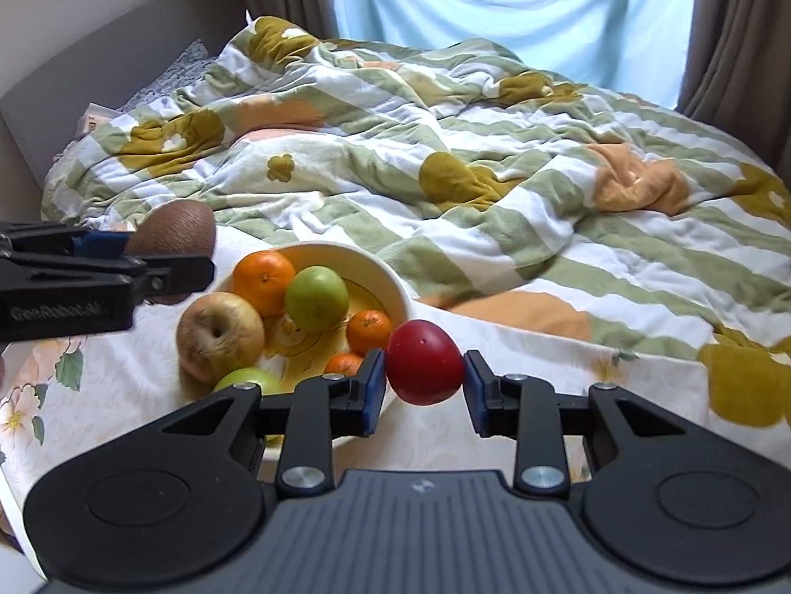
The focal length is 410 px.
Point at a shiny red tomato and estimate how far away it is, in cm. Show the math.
Position in the image: (423, 361)
Edges: (402, 324), (441, 401)
Size in the image = sqrt((441 - 402)^2 + (401 - 324)^2) = 86 px
Physical size ≈ 3.1 cm
Distance = focal length * physical size / size in the image = 410 * 3.1 / 86 = 14.8 cm
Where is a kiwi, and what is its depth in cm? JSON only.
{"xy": [180, 226], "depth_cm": 17.8}
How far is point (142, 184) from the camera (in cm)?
84.0
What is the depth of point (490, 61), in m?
1.035
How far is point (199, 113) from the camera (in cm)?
92.1
